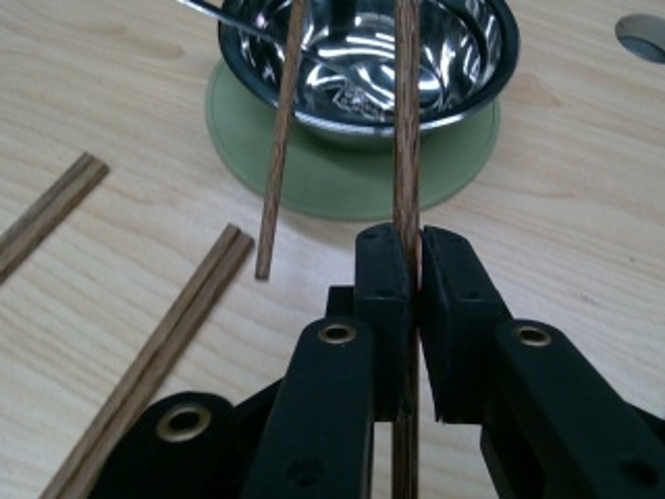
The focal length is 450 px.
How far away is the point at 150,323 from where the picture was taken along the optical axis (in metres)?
0.20

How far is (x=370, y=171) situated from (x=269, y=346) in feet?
0.32

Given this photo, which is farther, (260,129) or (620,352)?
(260,129)

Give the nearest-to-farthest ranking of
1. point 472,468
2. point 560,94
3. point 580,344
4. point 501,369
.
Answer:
point 501,369 → point 472,468 → point 580,344 → point 560,94

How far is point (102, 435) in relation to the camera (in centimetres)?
17.1

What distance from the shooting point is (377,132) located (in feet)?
0.57

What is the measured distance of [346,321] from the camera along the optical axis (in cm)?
7.3

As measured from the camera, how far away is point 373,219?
215mm

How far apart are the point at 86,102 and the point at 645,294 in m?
0.30

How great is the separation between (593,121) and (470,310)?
230mm

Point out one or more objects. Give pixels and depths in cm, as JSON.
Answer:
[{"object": "round green mat", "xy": [348, 181], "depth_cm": 22.2}, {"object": "shiny steel bowl", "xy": [472, 71], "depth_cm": 21.7}, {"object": "dark wooden chopstick", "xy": [406, 125], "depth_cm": 11.1}]

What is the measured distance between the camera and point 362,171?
22.4cm

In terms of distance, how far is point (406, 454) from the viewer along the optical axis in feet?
0.28

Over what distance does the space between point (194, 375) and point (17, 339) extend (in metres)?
0.07

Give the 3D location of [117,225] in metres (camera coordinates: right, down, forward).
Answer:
(-0.099, -0.011, 0.217)

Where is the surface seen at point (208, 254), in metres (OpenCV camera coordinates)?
(-0.053, 0.002, 0.203)

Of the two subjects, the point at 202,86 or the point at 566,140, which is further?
the point at 202,86

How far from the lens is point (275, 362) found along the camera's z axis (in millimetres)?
186
